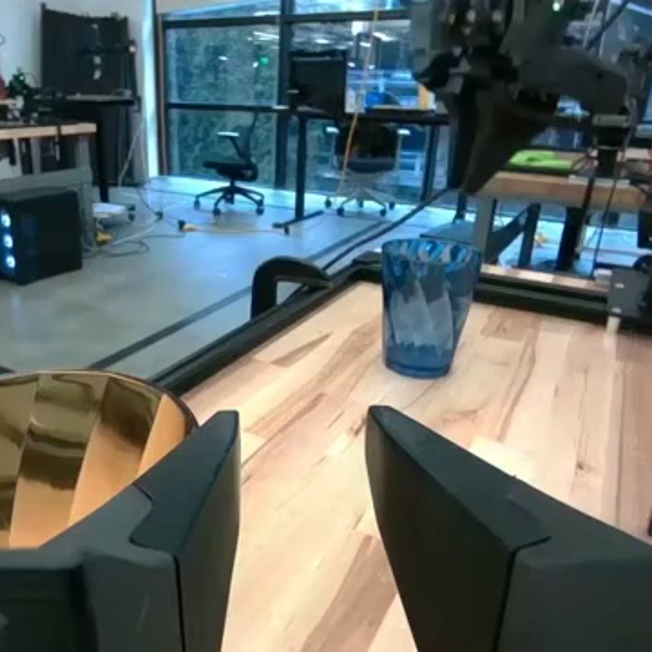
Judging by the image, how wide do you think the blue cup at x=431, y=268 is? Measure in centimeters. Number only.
7.2
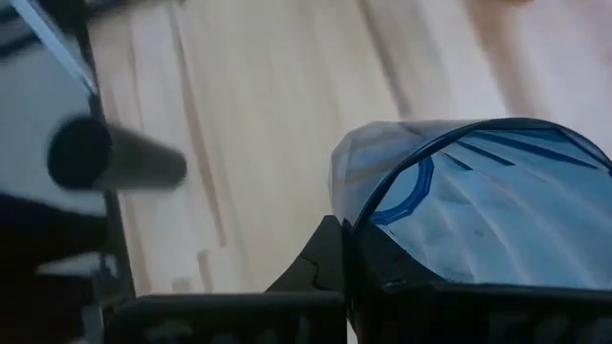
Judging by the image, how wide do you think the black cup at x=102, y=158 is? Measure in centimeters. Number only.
6.4
